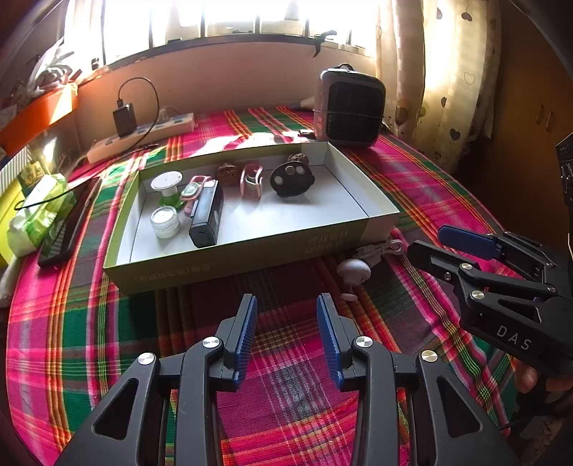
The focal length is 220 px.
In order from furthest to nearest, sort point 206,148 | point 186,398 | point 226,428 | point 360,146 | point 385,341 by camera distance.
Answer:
point 360,146 > point 206,148 > point 385,341 > point 226,428 > point 186,398

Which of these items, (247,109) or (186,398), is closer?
(186,398)

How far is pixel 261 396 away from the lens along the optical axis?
0.356 feet

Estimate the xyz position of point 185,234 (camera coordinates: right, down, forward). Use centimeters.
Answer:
(-9.2, -0.8, 18.7)

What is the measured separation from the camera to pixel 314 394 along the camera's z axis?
0.363 ft

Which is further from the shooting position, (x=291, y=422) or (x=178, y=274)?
(x=178, y=274)

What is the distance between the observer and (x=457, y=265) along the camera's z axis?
0.102 meters

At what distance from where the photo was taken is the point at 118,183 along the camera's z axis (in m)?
0.250

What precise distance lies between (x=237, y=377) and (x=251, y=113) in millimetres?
541

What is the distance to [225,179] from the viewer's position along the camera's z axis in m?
0.225

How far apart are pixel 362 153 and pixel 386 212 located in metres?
0.190

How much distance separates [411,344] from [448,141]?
0.902 meters

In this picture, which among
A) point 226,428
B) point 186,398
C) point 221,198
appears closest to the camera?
point 186,398

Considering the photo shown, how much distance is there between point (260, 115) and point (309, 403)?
529 millimetres

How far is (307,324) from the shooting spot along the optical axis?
143 millimetres

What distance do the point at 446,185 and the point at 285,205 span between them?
29.7 centimetres

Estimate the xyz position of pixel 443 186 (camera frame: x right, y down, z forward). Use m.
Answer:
(0.265, -0.097, 0.295)

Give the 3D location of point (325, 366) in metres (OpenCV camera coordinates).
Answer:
(0.025, 0.078, 0.123)

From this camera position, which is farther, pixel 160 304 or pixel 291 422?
pixel 160 304

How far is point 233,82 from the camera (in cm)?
45.1

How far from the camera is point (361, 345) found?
75 millimetres

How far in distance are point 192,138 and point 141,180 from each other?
0.598 feet

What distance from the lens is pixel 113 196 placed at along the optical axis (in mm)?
226
